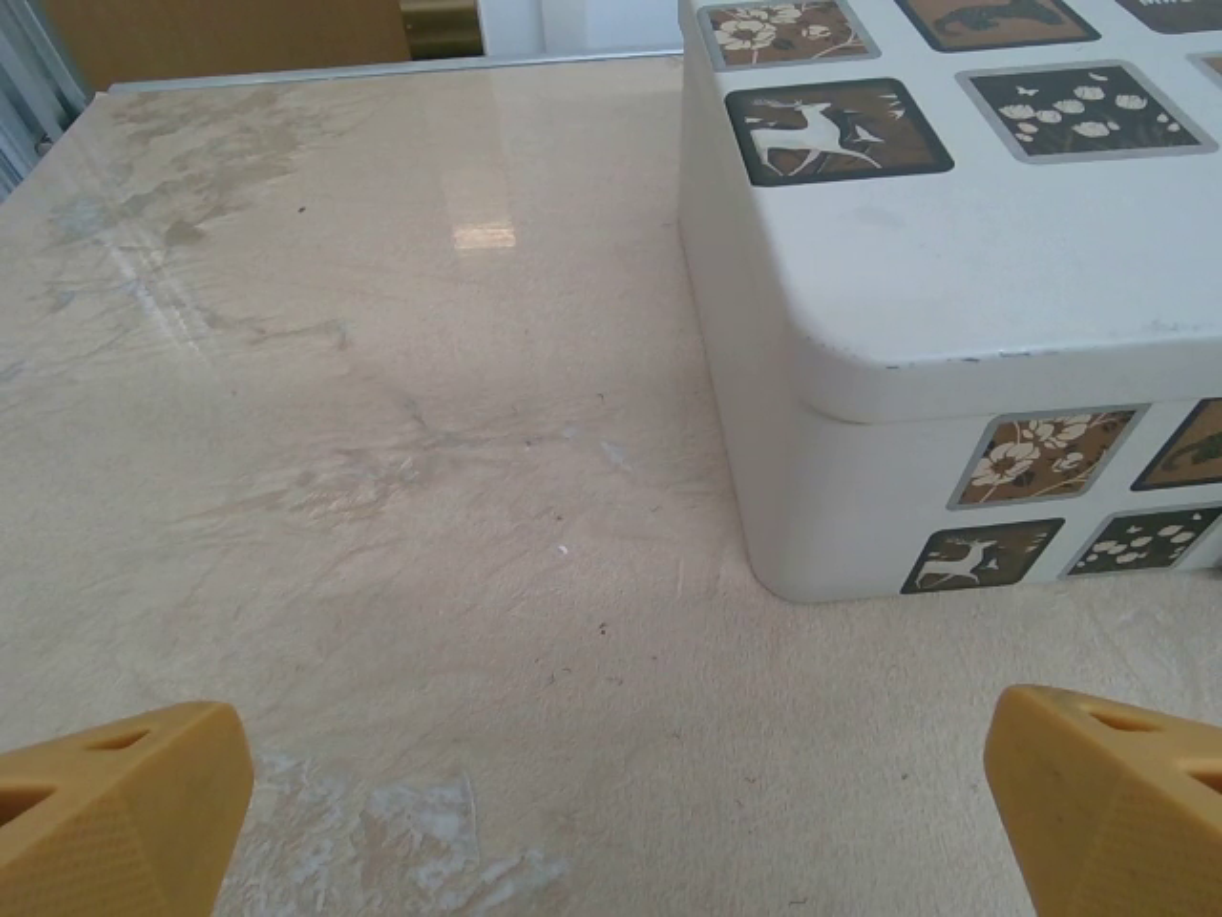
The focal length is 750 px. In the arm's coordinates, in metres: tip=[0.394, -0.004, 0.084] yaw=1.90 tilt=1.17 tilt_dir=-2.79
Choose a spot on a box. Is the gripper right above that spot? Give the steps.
Box: pixel (951, 201)
Where the gripper would land: (625, 859)
Gap right in the picture ~ 0.063 m
Gap up in the picture ~ 0.088 m
Picture right, in the arm's axes = (cos(yaw), sin(yaw)) = (cos(1.90), sin(1.90)) = (-0.323, 0.946)
Picture up, in the arm's axes = (-sin(yaw), cos(yaw)) = (-0.946, -0.323)
Move = gap right * picture right + gap up * picture up = 0.063 * (-0.323, 0.946) + 0.088 * (-0.946, -0.323) = (-0.104, 0.031) m
Goal = tip + move = (0.394, -0.004) + (-0.104, 0.031) = (0.290, 0.027) m
Distance to move = sqrt((-0.104)**2 + 0.031**2) = 0.109 m
Lined up (within 0.02 m)? 0.109 >= 0.02, so no
